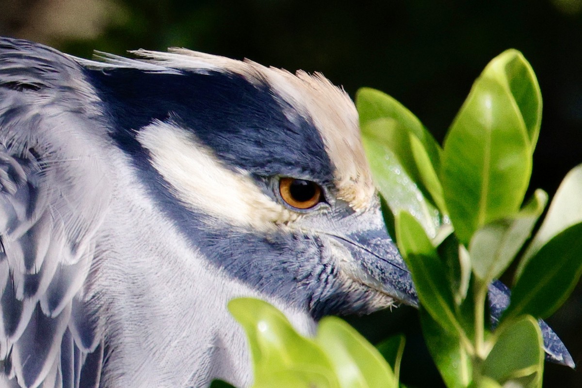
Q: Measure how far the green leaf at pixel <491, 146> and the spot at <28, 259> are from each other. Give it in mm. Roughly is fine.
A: 224 millimeters
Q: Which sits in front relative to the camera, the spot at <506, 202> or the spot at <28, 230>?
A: The spot at <506, 202>
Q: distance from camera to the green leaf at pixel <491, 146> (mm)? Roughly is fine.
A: 305 millimeters
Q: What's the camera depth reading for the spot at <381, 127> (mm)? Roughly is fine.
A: 325 millimeters
